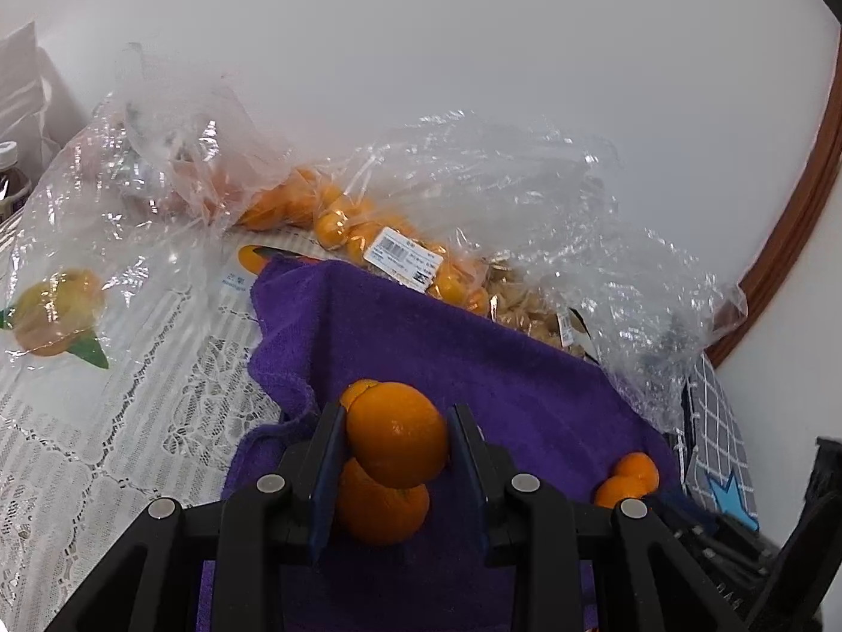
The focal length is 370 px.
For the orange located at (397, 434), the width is 1 in.
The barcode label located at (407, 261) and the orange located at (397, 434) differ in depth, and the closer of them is the orange.
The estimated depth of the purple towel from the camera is 5 in.
